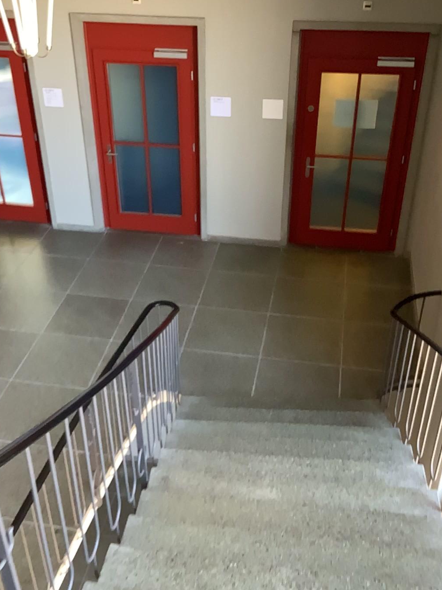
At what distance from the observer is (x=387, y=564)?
3161 millimetres

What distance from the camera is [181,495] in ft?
12.4

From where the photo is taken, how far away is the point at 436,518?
12.0 ft

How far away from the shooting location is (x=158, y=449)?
167 inches

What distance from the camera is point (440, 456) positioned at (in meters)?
4.08

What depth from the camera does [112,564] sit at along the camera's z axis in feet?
10.1

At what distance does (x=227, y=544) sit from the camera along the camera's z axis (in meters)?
3.29

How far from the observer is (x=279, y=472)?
4161mm
